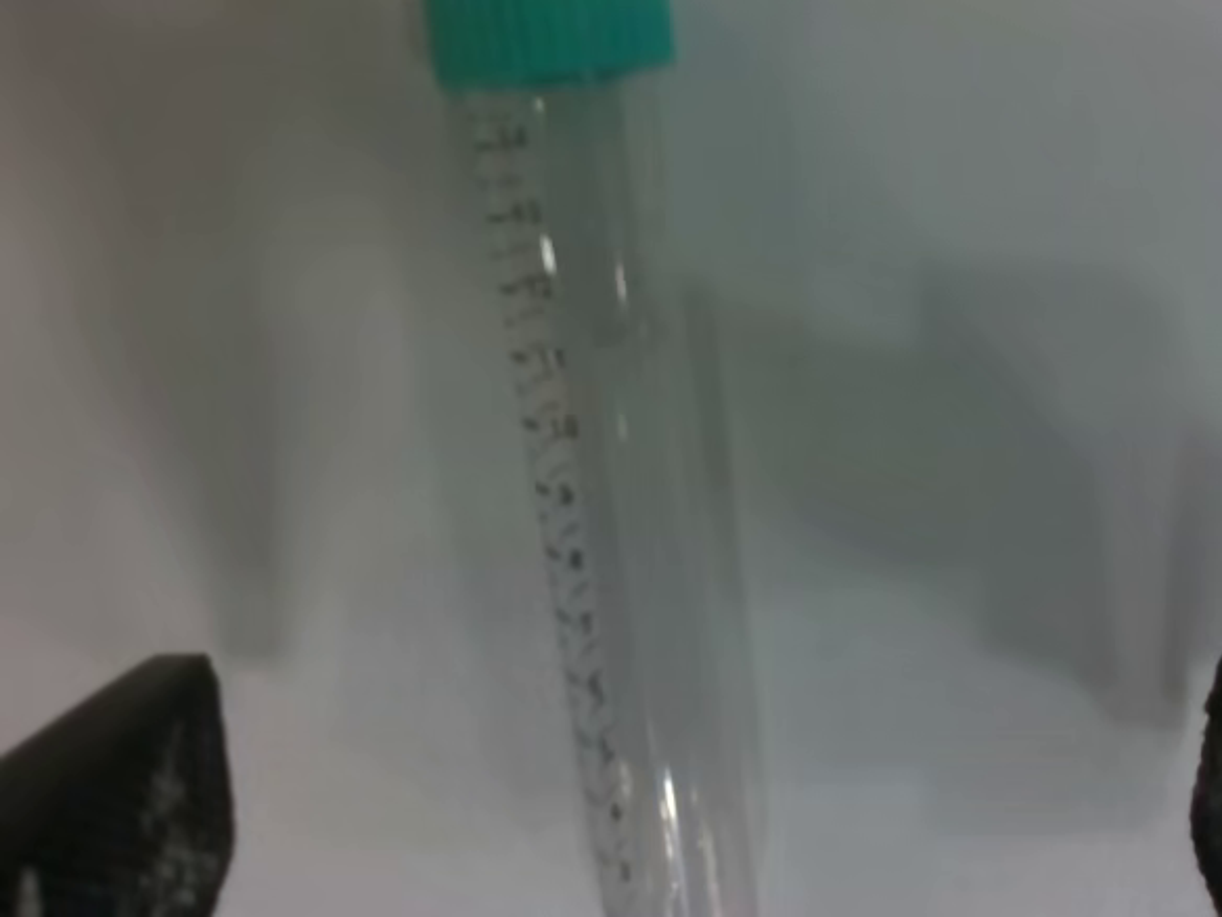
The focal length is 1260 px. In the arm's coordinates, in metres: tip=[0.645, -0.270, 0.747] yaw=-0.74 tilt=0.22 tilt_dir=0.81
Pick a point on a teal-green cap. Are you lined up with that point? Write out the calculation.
Teal-green cap: pixel (549, 7)
Spot straight below the gripper: (706, 669)
Gap right in the picture ≈ -0.015 m
Gap up in the picture ≈ 0.069 m
Picture right, in the arm's axes = (cos(yaw), sin(yaw)) = (cos(-0.74), sin(-0.74)) = (0.738, -0.674)
Picture up, in the arm's axes = (-sin(yaw), cos(yaw)) = (0.674, 0.738)
Move = gap right · picture right + gap up · picture up = -0.015 · (0.738, -0.674) + 0.069 · (0.674, 0.738) = (0.035, 0.061) m
Goal = tip + move = (0.645, -0.270) + (0.035, 0.061) = (0.680, -0.209) m
Distance to move = √(0.035² + 0.061²) = 0.070 m
Lined up (within 0.02 m)? 0.070 ≥ 0.02, so no
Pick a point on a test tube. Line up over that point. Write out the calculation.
Test tube: pixel (597, 438)
Spot straight below the gripper: (706, 669)
Gap right in the picture ≈ -0.012 m
Gap up in the picture ≈ 0.026 m
Picture right, in the arm's axes = (cos(yaw), sin(yaw)) = (cos(-0.74), sin(-0.74)) = (0.738, -0.674)
Picture up, in the arm's axes = (-sin(yaw), cos(yaw)) = (0.674, 0.738)
Move = gap right · picture right + gap up · picture up = -0.012 · (0.738, -0.674) + 0.026 · (0.674, 0.738) = (0.009, 0.027) m
Goal = tip + move = (0.645, -0.270) + (0.009, 0.027) = (0.654, -0.243) m
Distance to move = √(0.009² + 0.027²) = 0.028 m
Lined up before the move (within 0.02 m)? 0.028 ≥ 0.02, so no
